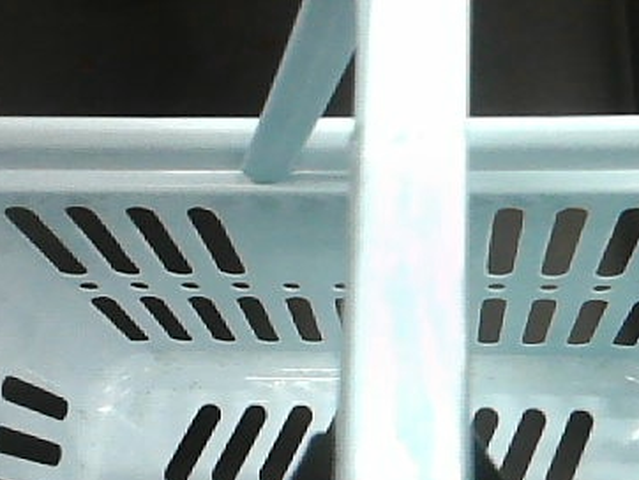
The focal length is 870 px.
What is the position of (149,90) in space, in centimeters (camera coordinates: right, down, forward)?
(-12.9, -11.3, 68.3)

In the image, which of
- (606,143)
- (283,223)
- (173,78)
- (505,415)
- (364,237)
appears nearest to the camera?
(364,237)

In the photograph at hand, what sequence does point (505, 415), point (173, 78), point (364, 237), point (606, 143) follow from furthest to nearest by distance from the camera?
point (173, 78)
point (505, 415)
point (606, 143)
point (364, 237)

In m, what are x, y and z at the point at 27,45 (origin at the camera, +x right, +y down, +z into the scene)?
(-0.232, -0.155, 0.727)

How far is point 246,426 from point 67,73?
1.487 feet

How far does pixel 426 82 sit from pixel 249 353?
9.80 inches

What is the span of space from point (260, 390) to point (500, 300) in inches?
4.12

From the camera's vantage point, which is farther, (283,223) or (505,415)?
(505,415)

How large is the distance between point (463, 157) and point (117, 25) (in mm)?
667

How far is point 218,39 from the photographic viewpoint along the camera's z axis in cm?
69.6

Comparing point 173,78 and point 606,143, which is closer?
point 606,143

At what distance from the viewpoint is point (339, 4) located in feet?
0.438

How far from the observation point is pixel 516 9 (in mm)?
667

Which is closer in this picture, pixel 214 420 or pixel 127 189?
pixel 127 189

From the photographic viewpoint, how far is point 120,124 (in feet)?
0.725

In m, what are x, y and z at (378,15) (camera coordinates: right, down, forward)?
(0.007, -0.027, 0.106)

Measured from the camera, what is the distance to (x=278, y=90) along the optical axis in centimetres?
18.0

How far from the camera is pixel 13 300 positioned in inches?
10.88

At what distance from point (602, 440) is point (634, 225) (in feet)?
0.410

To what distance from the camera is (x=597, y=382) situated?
0.321 metres

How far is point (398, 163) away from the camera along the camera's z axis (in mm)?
100

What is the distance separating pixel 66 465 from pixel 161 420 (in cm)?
3.7

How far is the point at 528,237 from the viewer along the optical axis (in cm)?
23.5
